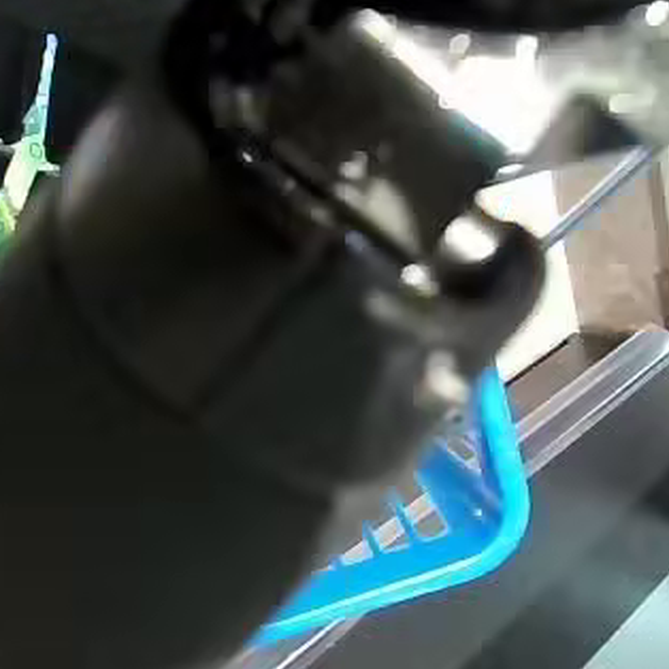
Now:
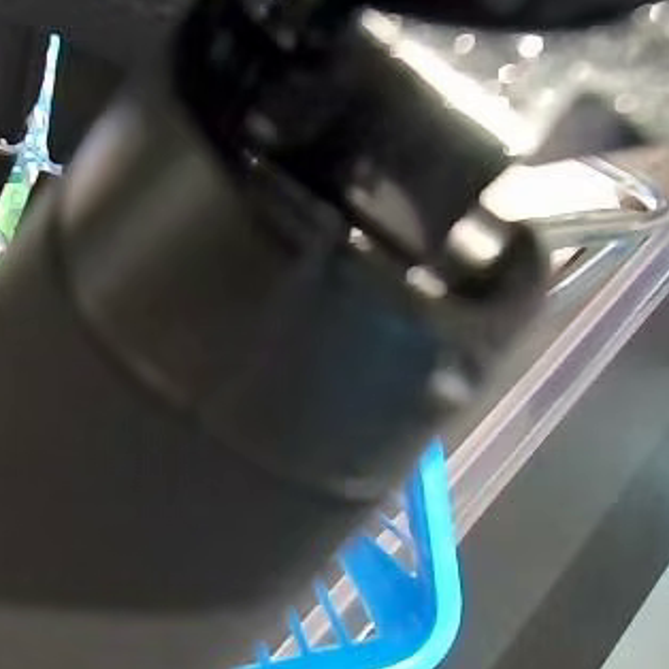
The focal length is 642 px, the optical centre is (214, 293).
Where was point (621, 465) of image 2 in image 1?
[529, 575]
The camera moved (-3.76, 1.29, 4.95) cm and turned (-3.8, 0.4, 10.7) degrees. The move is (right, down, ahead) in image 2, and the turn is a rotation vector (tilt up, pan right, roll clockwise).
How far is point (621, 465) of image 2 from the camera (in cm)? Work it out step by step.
In image 1: (529, 575)
Lens distortion: small
Without the rotation = (529, 575) rotated by (3.8, -0.4, -10.7) degrees = (558, 464)
Disparity in x = 558 - 621 = -63 px
Pixels from centre = 558 - 214 = 344 px
Depth = (focal length * move right - pixels from centre * move ahead) / disparity = (642 * (-3.76) - 344 * 4.95) / (-63) = (-2413.92 - 1702.8) / (-63) = -4116.72 / (-63) = 65.3 cm
